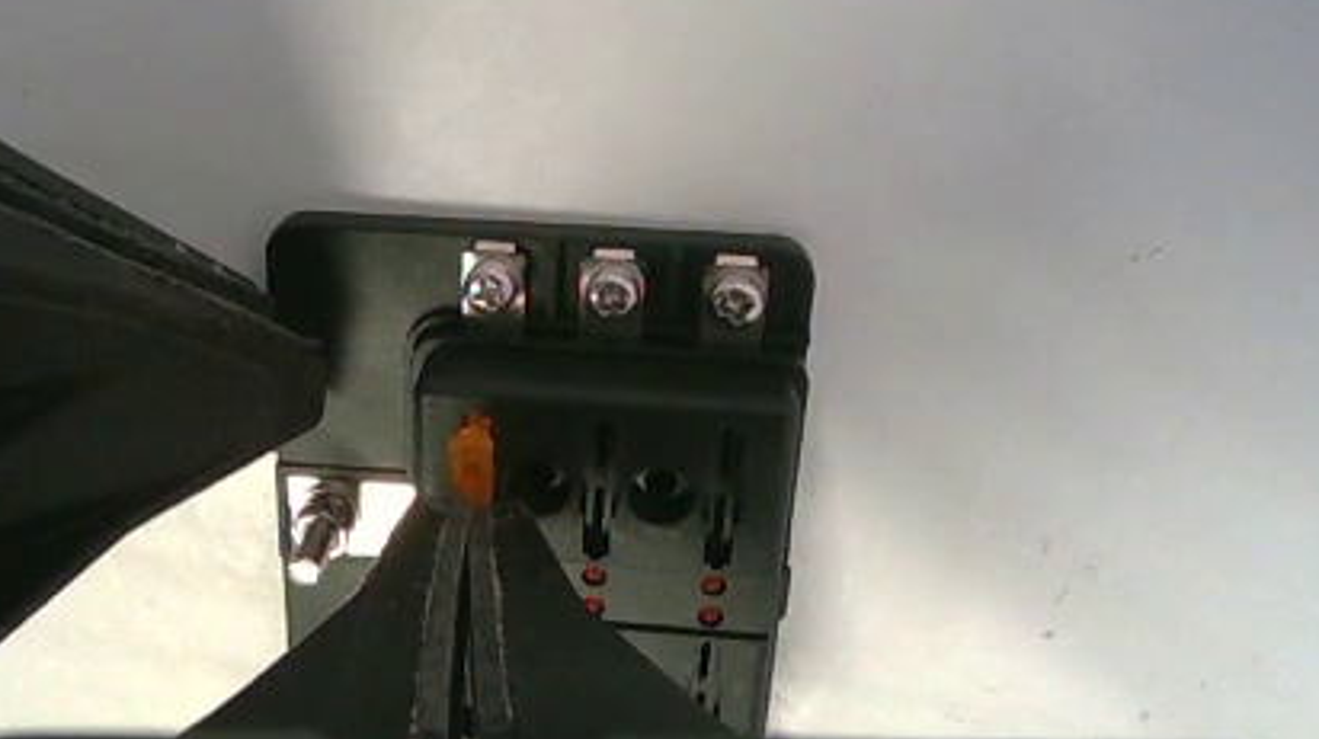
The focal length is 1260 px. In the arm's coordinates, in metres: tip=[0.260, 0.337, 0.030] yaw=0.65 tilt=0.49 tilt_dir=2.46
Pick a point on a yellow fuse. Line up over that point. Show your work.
Yellow fuse: pixel (472, 452)
Going straight down, the gripper lands at: (476, 428)
Offset right in the picture ≈ 0.003 m
Offset up in the picture ≈ 0.009 m
Picture right, in the arm's axes = (cos(yaw), sin(yaw)) = (cos(0.65), sin(0.65)) = (0.796, 0.605)
Picture up, in the arm's axes = (-sin(yaw), cos(yaw)) = (-0.605, 0.796)
Move = offset right * picture right + offset up * picture up = 0.003 * (0.796, 0.605) + 0.009 * (-0.605, 0.796) = (-0.003, 0.009) m
New position = tip + move = (0.260, 0.337) + (-0.003, 0.009) = (0.257, 0.346) m
Length of the move = sqrt((-0.003)^2 + 0.009^2) = 0.009 m
Lined up before the move (within 0.02 m)? 0.009 < 0.02, so yes
